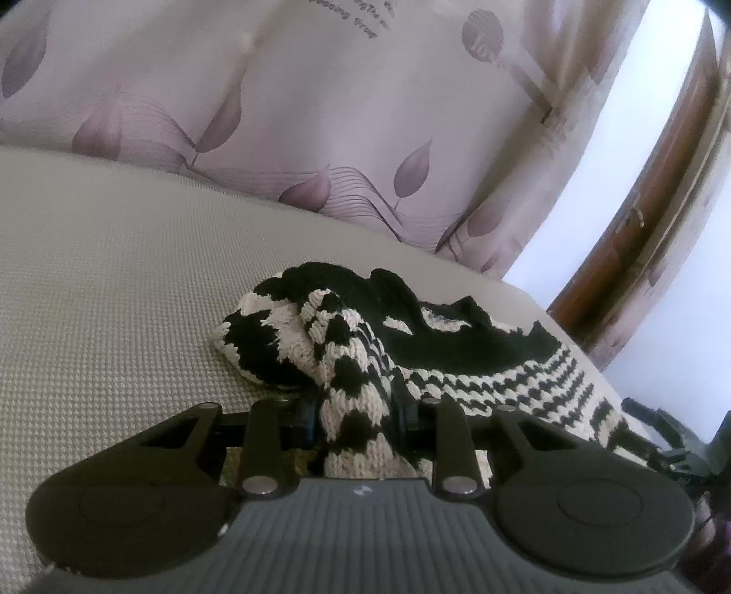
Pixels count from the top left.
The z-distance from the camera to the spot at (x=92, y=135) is 23.1 centimetres.
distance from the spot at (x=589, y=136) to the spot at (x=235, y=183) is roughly 66.2 centimetres
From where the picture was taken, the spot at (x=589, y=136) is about 51.2 centimetres away.
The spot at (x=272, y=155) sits 33.8 centimetres from the camera.
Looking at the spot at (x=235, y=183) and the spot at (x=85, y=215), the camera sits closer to the spot at (x=85, y=215).
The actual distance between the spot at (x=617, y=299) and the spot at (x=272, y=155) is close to 142.7 centimetres.
